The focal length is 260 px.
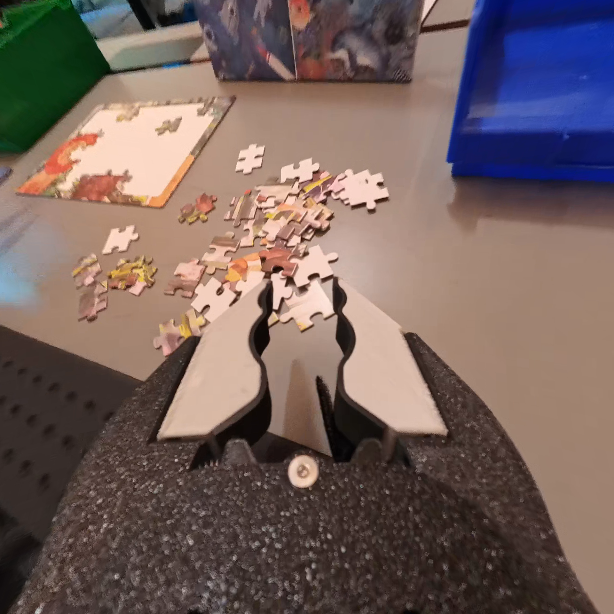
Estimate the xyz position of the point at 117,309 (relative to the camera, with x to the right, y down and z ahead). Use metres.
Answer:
(-0.179, 0.002, 0.243)

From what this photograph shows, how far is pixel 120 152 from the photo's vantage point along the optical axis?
0.377 m

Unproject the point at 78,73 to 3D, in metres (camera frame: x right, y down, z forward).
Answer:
(-0.437, -0.446, 0.493)

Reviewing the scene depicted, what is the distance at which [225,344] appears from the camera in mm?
89

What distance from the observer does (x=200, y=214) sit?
0.275 m

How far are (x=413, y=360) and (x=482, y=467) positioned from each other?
0.032 metres

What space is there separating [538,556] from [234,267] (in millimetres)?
229

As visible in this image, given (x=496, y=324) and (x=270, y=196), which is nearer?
(x=496, y=324)

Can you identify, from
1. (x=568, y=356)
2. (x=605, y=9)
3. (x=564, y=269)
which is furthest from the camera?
(x=605, y=9)

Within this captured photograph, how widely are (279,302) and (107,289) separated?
0.187 meters

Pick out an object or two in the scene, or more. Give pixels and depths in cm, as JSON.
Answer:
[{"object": "blue bin", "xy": [531, 99], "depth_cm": 24.0}, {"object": "board", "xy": [139, 146], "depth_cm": 37.0}]

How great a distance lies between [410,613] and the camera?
1.48 inches

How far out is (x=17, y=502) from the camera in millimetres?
163

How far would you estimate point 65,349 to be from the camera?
236mm

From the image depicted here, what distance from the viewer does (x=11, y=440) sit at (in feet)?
0.602

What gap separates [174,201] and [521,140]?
322 mm

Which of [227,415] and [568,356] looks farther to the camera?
[568,356]

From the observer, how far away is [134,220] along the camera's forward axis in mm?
299
